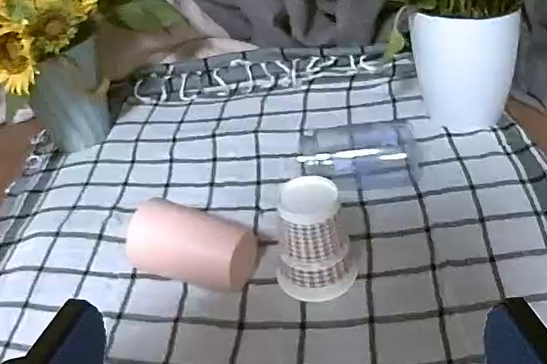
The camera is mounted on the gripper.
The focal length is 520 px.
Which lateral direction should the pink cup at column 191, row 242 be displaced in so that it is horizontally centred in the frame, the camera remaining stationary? Right
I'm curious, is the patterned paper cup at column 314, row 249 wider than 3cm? Yep
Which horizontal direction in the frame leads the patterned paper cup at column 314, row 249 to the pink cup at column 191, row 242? Left
